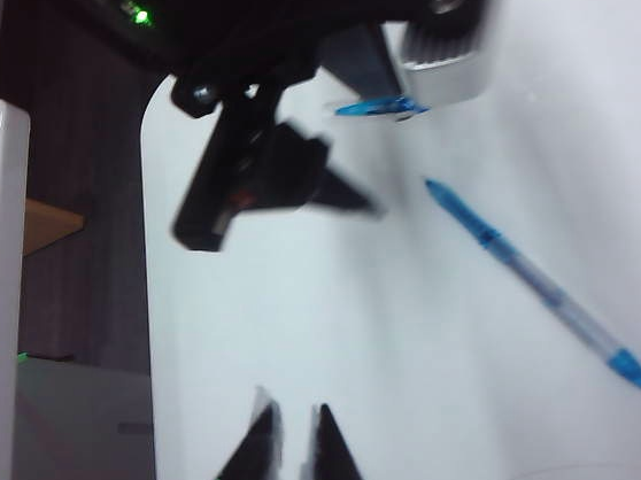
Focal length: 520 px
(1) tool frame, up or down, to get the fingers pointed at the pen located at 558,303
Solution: down
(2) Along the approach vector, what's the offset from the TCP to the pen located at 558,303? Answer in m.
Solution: 0.120
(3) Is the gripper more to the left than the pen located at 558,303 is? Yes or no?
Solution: Yes
